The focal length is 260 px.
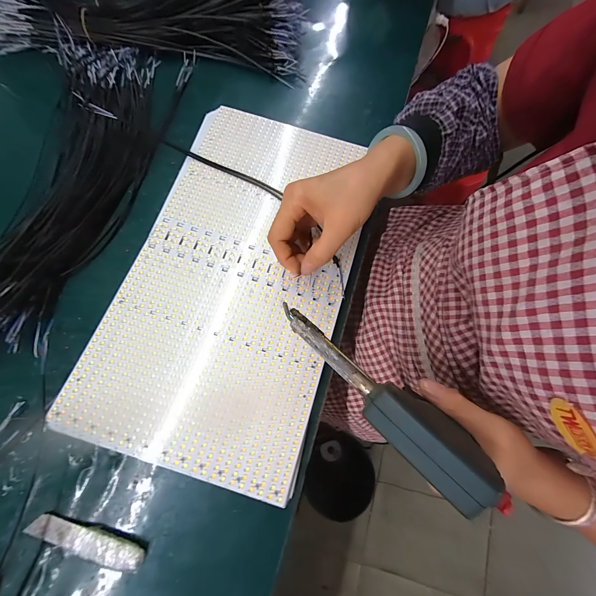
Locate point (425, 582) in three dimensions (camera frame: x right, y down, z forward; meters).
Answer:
(0.446, 0.996, 0.893)

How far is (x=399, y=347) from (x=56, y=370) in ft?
1.284

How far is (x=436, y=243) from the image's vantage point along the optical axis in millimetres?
330

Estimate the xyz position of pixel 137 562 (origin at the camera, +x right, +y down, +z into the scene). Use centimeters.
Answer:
(-13.8, 22.8, 22.0)

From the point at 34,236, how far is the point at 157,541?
33.1 centimetres

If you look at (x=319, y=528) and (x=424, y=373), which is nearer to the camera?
(x=424, y=373)

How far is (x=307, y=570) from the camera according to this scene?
0.814m

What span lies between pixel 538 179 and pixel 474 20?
4.200 feet

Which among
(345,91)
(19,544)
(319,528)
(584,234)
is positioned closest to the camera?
(584,234)

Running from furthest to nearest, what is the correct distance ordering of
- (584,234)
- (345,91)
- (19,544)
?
1. (345,91)
2. (19,544)
3. (584,234)

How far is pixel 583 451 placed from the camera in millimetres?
163

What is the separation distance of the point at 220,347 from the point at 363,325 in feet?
0.644

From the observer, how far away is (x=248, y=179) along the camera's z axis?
12.77 inches

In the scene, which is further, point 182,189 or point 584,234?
point 182,189

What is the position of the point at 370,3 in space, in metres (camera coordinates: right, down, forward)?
(0.137, -0.554, 0.480)

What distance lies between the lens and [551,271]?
15.9 cm

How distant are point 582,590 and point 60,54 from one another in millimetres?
2037

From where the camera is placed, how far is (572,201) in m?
0.153

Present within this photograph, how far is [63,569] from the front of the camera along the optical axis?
219 mm

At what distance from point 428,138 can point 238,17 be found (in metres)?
0.355

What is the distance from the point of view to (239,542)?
0.759ft

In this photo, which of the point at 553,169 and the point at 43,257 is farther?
the point at 43,257

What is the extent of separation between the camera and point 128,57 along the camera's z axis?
38.5 centimetres
